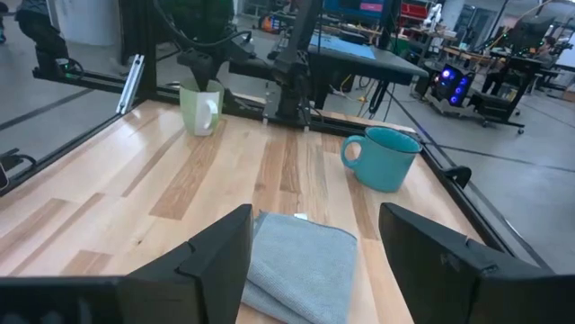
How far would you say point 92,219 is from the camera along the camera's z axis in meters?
0.38

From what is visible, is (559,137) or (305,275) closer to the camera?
(305,275)

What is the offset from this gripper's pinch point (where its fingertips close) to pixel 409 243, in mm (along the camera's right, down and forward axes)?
(24, 4, -25)

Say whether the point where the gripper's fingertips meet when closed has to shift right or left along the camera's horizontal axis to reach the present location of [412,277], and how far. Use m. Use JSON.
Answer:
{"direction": "right", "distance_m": 0.025}

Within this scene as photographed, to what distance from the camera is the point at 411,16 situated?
4893mm

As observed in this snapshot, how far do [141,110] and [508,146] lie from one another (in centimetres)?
438.4

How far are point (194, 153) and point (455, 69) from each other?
4781mm

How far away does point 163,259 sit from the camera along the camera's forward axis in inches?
2.57

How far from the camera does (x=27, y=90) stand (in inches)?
98.99

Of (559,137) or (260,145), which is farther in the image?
(559,137)

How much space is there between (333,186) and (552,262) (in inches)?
88.03

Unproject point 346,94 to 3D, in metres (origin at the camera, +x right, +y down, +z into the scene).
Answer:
(0.805, -0.967, 4.054)

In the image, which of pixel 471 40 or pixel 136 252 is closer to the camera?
pixel 136 252

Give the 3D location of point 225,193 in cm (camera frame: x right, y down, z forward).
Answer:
(-10.3, 4.8, 48.1)

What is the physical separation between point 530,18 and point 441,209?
4789mm

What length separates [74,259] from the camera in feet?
1.07

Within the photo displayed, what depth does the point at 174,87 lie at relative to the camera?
0.80 meters

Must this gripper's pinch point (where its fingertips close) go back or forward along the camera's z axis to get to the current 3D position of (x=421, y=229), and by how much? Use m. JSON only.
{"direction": "back", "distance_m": 0.028}

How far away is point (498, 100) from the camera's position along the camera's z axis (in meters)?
4.04

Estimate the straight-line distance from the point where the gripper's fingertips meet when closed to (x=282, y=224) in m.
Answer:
0.32

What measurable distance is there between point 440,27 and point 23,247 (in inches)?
226.29

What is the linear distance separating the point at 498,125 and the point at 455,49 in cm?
137.8

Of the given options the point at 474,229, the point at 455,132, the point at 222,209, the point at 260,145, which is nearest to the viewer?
the point at 222,209

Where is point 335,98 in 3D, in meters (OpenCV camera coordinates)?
(0.576, -0.796, 3.569)

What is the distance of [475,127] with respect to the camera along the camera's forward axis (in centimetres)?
416.1

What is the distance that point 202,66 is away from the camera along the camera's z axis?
534 millimetres

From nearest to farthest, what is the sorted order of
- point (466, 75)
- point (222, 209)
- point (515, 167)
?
point (222, 209) → point (515, 167) → point (466, 75)
